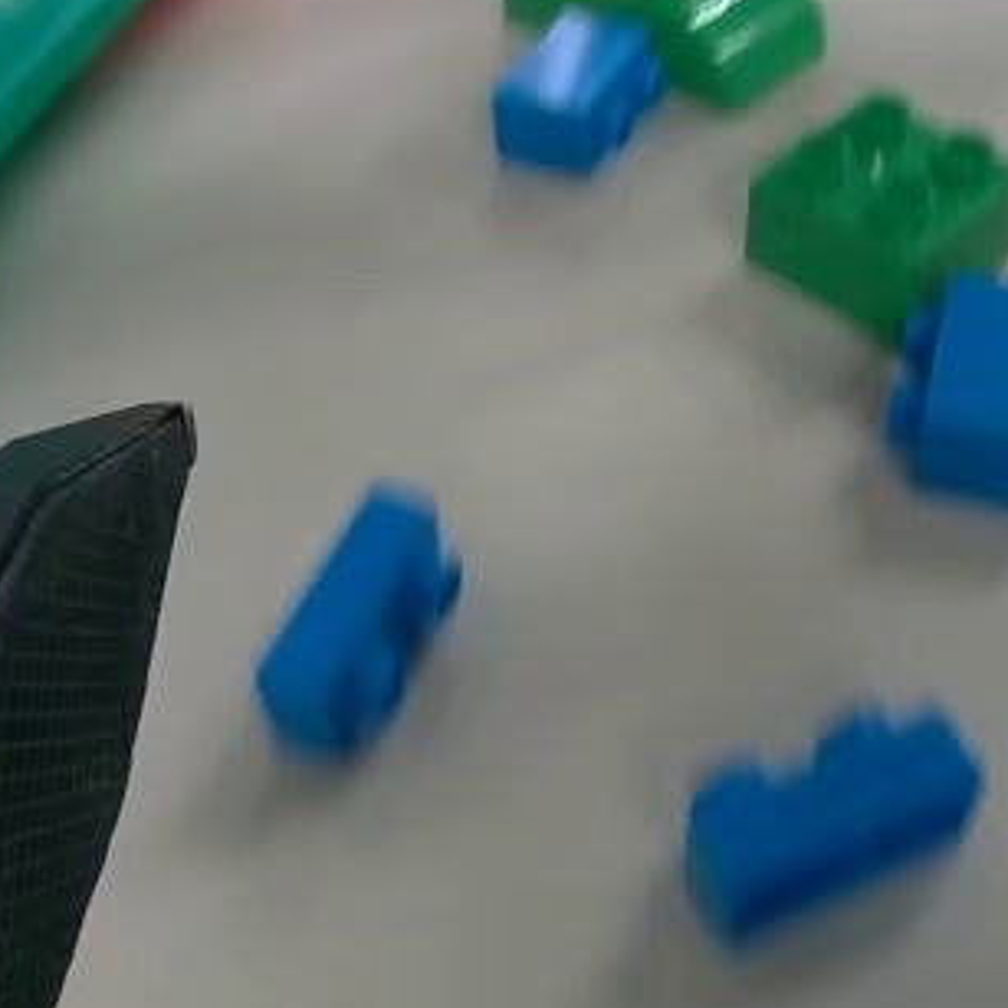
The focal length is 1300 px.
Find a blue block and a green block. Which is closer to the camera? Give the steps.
Blue block: at (776, 845), depth ≈ 13.7 cm
Green block: at (730, 11), depth ≈ 25.7 cm
Depths: 13.7 < 25.7
Answer: blue block
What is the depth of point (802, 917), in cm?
14.5
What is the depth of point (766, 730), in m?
0.162
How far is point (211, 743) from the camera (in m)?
0.166
